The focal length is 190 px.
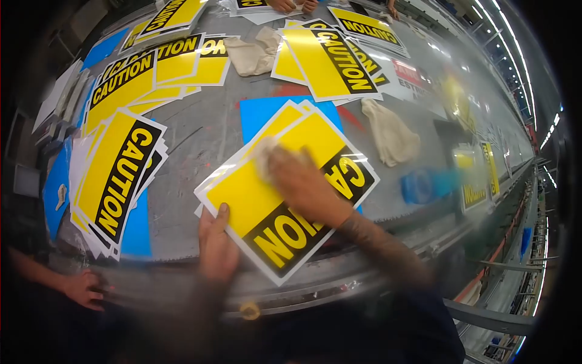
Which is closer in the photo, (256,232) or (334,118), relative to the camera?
(256,232)

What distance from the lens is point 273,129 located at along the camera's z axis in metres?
0.408

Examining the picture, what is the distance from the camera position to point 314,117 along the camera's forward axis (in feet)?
1.422

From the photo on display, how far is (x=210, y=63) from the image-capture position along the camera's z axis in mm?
427

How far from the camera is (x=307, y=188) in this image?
0.345m

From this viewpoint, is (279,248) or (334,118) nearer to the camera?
(279,248)

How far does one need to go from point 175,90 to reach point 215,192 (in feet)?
1.064

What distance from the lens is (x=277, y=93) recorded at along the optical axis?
444 mm

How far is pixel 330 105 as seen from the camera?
45.4 cm

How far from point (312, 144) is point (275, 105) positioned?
0.136 metres

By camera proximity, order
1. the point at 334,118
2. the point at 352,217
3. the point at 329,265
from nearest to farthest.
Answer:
the point at 352,217 < the point at 329,265 < the point at 334,118

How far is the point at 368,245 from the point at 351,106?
0.368 metres

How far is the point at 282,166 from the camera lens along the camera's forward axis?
1.246 ft

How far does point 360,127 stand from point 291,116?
0.190m

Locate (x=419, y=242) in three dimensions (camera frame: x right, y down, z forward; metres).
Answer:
(0.387, 0.171, 0.417)

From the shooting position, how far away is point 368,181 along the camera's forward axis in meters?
0.426

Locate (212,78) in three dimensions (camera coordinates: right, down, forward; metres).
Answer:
(-0.200, -0.285, 0.421)

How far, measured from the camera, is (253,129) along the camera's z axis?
1.365ft

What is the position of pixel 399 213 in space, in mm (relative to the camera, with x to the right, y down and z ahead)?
(306, 81, 431)

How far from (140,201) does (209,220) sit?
0.688 feet

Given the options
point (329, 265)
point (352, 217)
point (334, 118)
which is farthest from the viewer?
point (334, 118)

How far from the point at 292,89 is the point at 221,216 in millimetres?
356
